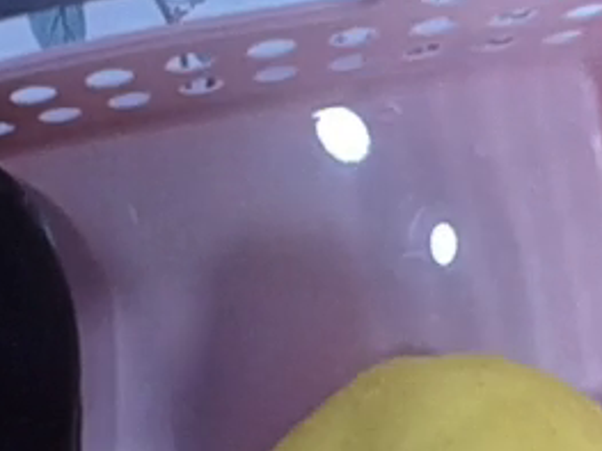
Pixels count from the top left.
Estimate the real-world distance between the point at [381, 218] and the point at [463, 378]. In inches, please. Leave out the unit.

3

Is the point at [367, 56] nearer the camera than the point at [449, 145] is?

Yes.

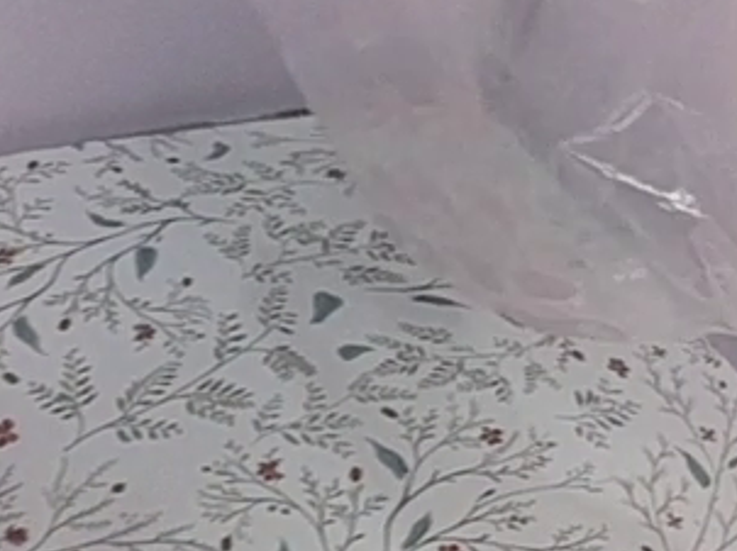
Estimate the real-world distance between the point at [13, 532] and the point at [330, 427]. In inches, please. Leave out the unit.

7

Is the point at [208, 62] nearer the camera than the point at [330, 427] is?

No.

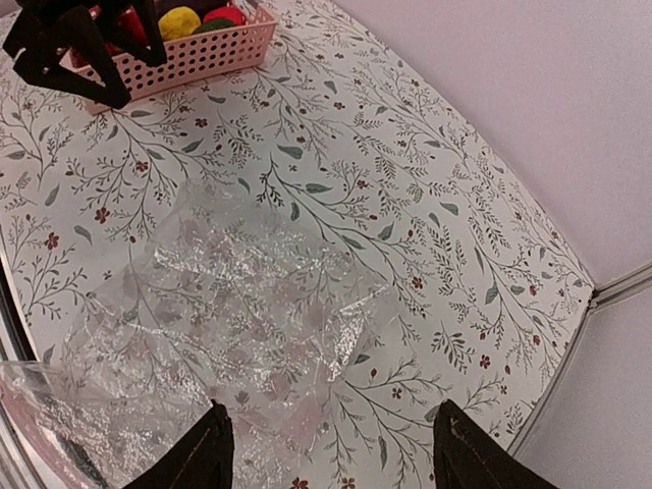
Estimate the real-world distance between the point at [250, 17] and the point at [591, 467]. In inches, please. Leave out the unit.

30

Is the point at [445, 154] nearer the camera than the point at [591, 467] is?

No.

